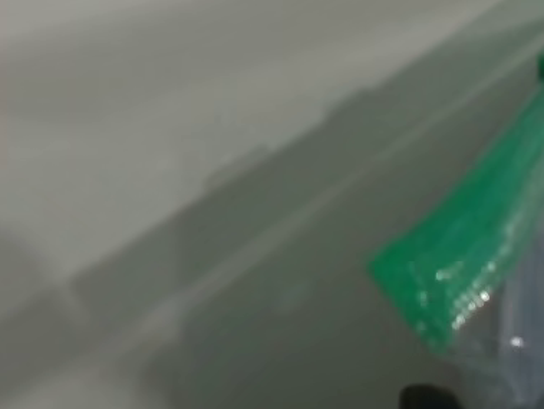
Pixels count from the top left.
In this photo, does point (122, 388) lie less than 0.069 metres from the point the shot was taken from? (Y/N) N
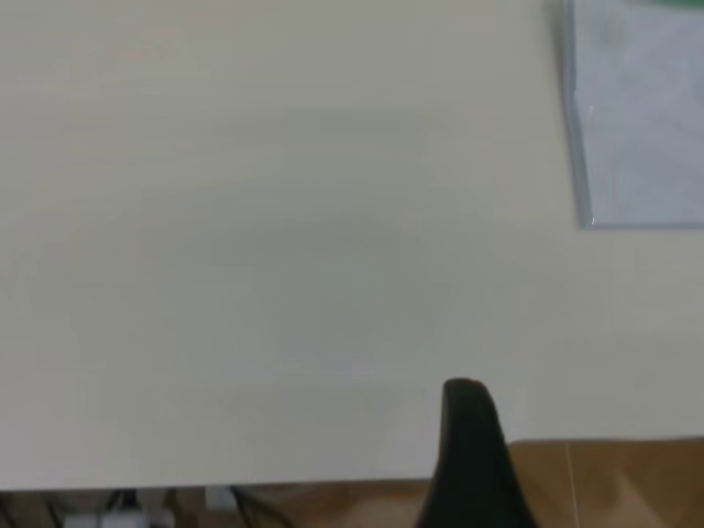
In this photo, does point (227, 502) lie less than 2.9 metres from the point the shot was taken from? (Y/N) Y
